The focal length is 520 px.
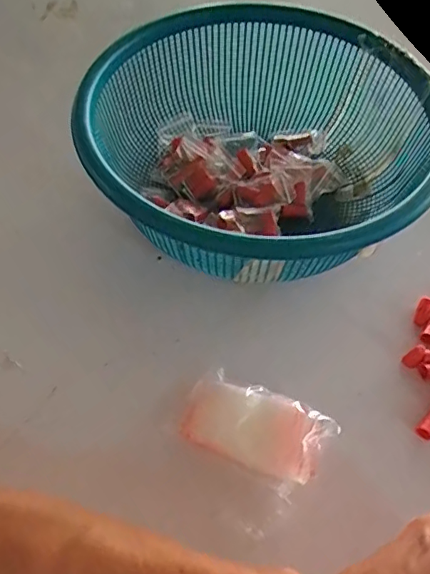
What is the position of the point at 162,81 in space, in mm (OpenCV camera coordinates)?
(-50, -196, 485)

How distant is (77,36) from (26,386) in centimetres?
62.2

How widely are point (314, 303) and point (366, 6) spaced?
872 mm

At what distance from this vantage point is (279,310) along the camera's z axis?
0.467 meters

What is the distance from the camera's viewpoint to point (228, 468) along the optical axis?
0.347 meters

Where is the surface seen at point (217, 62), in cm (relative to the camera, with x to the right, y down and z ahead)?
(0.2, -22.0, 49.7)

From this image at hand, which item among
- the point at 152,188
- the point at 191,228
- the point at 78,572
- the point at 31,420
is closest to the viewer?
the point at 78,572

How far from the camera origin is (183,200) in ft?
1.544

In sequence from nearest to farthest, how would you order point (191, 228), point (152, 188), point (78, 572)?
point (78, 572)
point (191, 228)
point (152, 188)

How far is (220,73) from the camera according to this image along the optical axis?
1.653 feet

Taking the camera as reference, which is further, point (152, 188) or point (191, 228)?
point (152, 188)

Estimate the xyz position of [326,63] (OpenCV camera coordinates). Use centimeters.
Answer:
(11.0, -22.0, 50.1)

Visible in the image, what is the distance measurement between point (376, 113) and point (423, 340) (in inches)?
8.77

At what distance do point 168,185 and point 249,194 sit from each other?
8.0 cm

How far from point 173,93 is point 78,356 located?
10.57 inches

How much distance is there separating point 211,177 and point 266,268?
0.141 metres

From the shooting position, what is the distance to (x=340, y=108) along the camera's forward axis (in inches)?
20.04

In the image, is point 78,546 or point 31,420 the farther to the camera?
point 31,420

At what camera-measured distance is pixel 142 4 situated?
0.877m

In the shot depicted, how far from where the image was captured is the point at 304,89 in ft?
1.699

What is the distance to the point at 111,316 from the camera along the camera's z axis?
1.454 ft

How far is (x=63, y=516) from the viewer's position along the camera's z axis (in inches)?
10.91

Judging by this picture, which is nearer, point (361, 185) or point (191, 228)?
point (191, 228)
